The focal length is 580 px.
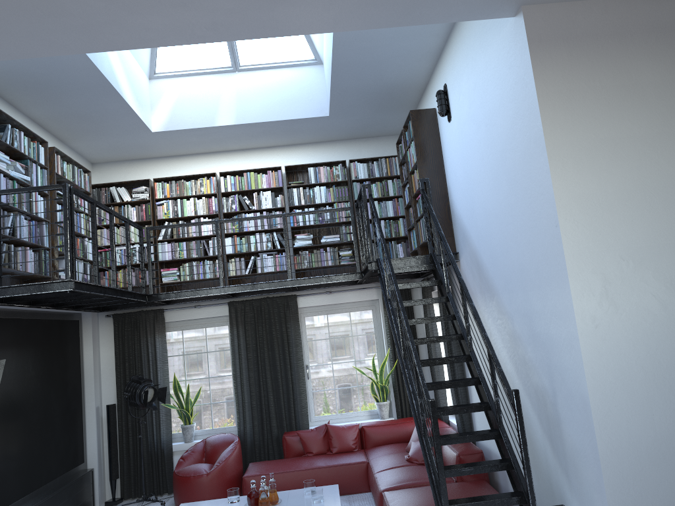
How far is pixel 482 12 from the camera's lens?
3.87m

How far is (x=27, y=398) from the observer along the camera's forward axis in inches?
238

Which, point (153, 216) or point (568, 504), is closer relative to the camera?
point (568, 504)

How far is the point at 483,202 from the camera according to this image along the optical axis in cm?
508

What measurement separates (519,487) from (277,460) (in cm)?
383

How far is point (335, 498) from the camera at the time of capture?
18.8 ft

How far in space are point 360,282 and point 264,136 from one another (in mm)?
2356

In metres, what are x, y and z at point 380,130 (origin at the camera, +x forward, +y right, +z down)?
(8.21, 0.60, -1.39)

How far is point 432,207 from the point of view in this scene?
19.4ft

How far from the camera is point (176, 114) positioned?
735 centimetres

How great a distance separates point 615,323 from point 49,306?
561 cm

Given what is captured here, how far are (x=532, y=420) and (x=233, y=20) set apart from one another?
3557 millimetres

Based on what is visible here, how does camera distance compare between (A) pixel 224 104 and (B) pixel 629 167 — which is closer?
(B) pixel 629 167

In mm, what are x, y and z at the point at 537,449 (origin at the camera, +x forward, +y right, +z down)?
(4373, 1498, 1644)

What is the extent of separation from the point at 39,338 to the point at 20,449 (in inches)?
46.1

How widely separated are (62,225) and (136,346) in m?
2.15

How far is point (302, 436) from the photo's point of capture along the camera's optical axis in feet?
23.7

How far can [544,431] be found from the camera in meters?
4.20

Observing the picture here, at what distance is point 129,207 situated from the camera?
7.93 meters

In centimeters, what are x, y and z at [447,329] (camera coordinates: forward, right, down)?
(645, 121, 110)

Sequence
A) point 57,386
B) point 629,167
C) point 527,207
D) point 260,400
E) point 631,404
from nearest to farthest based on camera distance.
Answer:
point 631,404, point 629,167, point 527,207, point 57,386, point 260,400

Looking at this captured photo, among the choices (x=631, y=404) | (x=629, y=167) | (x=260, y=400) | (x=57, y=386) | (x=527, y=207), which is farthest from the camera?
(x=260, y=400)
